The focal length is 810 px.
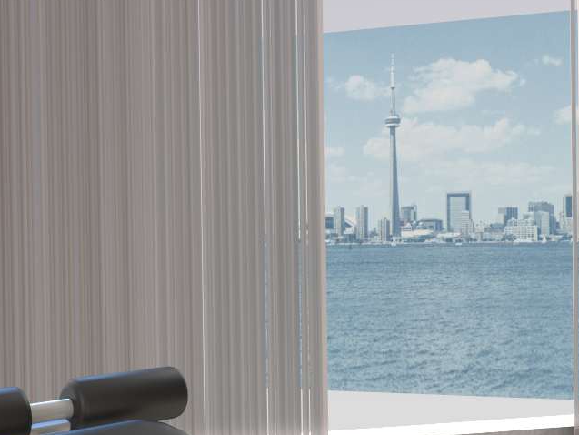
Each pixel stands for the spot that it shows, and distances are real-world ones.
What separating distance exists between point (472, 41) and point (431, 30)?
1694 millimetres

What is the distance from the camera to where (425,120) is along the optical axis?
32.0 m

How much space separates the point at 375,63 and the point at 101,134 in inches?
1219

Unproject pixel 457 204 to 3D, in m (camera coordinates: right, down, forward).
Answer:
(6.61, -0.52, 31.43)

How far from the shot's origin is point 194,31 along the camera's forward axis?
265 cm

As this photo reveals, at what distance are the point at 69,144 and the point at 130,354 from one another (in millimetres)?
682

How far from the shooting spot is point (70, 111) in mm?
2550

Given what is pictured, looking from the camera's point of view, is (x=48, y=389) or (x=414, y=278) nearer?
(x=48, y=389)

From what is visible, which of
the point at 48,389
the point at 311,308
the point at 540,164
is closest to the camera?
the point at 48,389

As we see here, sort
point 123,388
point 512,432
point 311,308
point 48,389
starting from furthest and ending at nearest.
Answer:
point 512,432
point 311,308
point 48,389
point 123,388

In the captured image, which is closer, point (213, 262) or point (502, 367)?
point (213, 262)

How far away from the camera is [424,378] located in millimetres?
31603

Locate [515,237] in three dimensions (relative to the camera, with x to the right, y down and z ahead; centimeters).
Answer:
(872, 78, 3065)

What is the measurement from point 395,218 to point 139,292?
30.0m

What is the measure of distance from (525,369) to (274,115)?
1173 inches

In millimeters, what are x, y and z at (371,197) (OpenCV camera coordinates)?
(3318, -826, 32602)

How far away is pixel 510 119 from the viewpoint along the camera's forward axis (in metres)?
30.9

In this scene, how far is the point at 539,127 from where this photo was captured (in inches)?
1201

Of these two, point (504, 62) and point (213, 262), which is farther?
point (504, 62)

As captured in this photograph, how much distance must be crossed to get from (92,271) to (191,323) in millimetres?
349

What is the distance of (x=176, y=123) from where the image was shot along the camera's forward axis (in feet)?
8.62

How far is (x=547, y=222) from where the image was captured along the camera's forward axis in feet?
99.3

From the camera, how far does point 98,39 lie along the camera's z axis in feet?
8.52
